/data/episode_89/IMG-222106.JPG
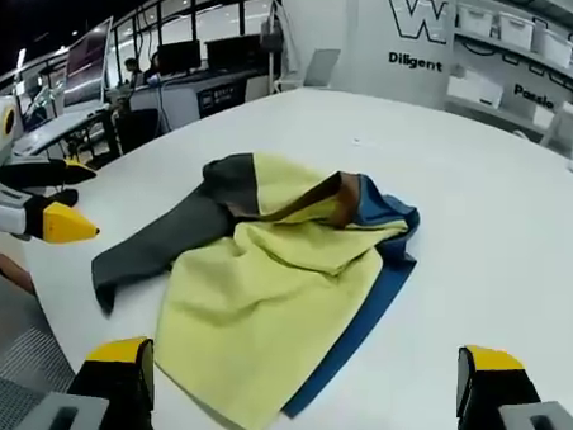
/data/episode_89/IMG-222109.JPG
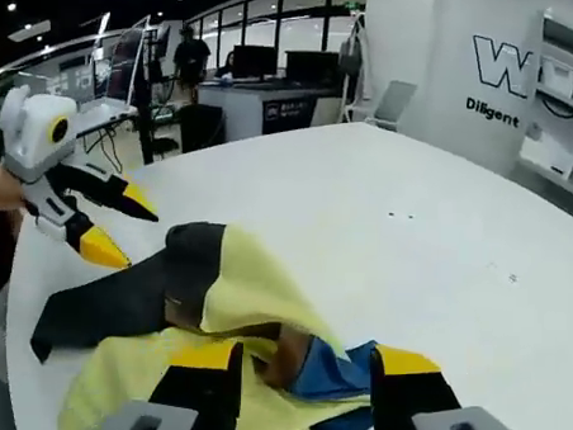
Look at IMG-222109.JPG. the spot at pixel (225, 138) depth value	2442 millimeters
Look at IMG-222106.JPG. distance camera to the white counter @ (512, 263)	233 millimeters
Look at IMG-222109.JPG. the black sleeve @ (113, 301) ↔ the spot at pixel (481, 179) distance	870 millimeters
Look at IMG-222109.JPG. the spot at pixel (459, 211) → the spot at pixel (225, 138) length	2313 millimeters
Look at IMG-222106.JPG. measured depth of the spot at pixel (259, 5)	2787 millimeters
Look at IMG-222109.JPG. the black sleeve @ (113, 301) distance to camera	231 millimeters
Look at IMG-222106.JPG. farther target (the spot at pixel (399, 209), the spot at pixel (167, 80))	The spot at pixel (167, 80)
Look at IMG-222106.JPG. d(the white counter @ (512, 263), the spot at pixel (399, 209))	165 millimeters
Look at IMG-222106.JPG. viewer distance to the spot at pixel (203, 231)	286 millimeters
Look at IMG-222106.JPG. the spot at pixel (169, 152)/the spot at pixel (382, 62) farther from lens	The spot at pixel (382, 62)
